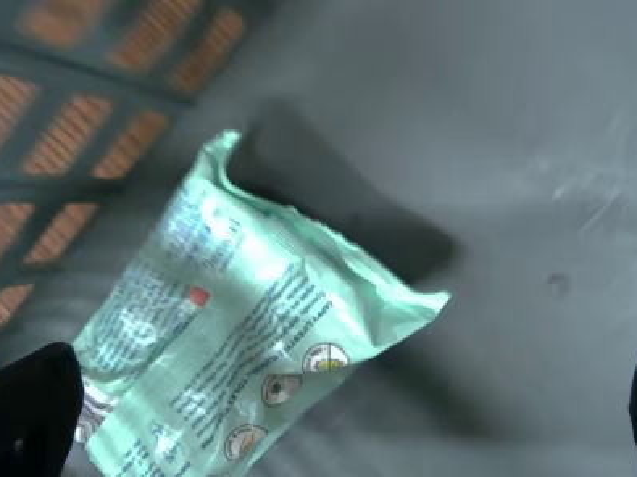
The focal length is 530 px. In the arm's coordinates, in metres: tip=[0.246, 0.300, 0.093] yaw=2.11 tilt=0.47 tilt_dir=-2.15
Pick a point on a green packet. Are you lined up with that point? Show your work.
Green packet: pixel (250, 308)
Where the gripper would land: (383, 303)
Gap right in the image: about -0.038 m
Gap up in the image: about -0.003 m
Image right, in the arm's axes = (cos(yaw), sin(yaw)) = (cos(2.11), sin(2.11)) = (-0.513, 0.858)
Image up, in the arm's axes = (-sin(yaw), cos(yaw)) = (-0.858, -0.513)
Move = gap right * image right + gap up * image up = -0.038 * (-0.513, 0.858) + (-0.003) * (-0.858, -0.513) = (0.022, -0.031) m
New position = tip + move = (0.246, 0.300) + (0.022, -0.031) = (0.268, 0.269) m
Length of the move = sqrt(0.022^2 + (-0.031)^2) = 0.038 m
Lined up (within 0.02 m)? 0.038 >= 0.02, so no
